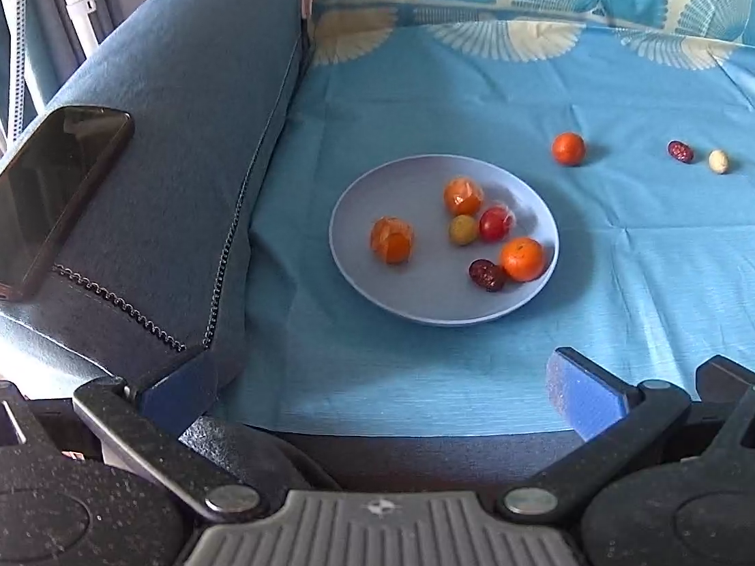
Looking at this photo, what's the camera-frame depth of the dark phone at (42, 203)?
approximately 0.265 meters

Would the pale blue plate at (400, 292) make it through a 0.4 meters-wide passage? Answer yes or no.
yes

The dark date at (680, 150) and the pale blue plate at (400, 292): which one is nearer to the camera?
the pale blue plate

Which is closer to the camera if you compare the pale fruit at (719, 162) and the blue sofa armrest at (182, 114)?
the blue sofa armrest

